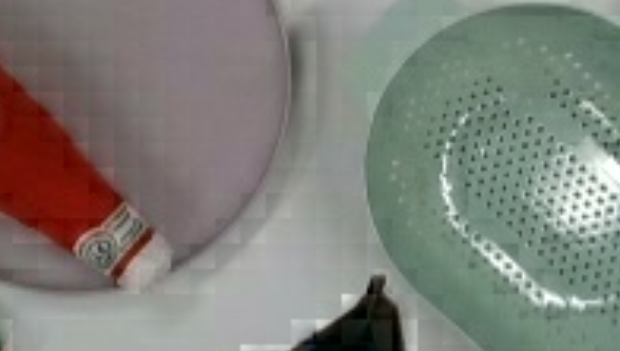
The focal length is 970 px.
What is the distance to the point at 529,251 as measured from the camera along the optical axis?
52.5cm

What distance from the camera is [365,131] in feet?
1.856

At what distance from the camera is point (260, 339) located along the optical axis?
0.567 m

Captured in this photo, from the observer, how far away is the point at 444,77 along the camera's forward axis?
51.3cm

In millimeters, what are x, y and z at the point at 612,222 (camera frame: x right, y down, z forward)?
(162, 25, 520)

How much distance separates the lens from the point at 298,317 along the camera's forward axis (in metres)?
0.567

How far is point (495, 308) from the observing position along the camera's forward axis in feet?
1.703

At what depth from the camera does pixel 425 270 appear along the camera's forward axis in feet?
1.693

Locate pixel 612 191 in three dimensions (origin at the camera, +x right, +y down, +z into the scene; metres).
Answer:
(0.162, 0.008, 0.518)

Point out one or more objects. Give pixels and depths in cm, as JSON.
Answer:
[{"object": "strainer", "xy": [583, 207], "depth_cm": 52.1}]

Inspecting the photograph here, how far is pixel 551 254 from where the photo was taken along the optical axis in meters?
0.525
